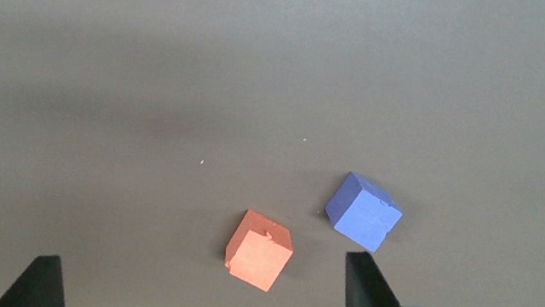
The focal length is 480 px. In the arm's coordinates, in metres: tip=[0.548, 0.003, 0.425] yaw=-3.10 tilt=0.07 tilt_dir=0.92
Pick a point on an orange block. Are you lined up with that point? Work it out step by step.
Orange block: at (261, 244)
Where the gripper would land: (240, 73)
Gap right in the image ~ 0.023 m
Gap up in the image ~ -0.193 m
Image right, in the arm's axes = (cos(yaw), sin(yaw)) = (cos(-3.10), sin(-3.10)) = (-0.999, -0.042)
Image up, in the arm's axes = (-sin(yaw), cos(yaw)) = (0.042, -0.999)
Move = gap right * image right + gap up * image up = 0.023 * (-0.999, -0.042) + (-0.193) * (0.042, -0.999) = (-0.031, 0.192) m
New position = tip + move = (0.548, 0.003) + (-0.031, 0.192) = (0.517, 0.195) m
Distance to move = sqrt((-0.031)**2 + 0.192**2) = 0.194 m
Lined up (within 0.02 m)? 0.194 >= 0.02, so no
